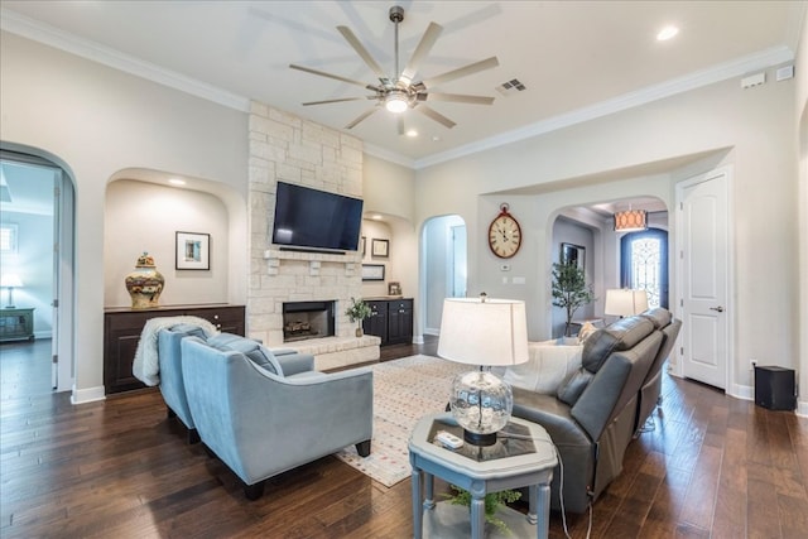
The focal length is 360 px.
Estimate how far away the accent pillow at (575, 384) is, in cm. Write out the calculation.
Edges: (585, 369), (562, 402)
True size ≈ 22.9 cm
Size in pixels = √((585 - 562)² + (402 - 369)²) = 40 px
Depth = focal length · true size / size in pixels = 360 · 22.9 / 40 = 206.1 cm
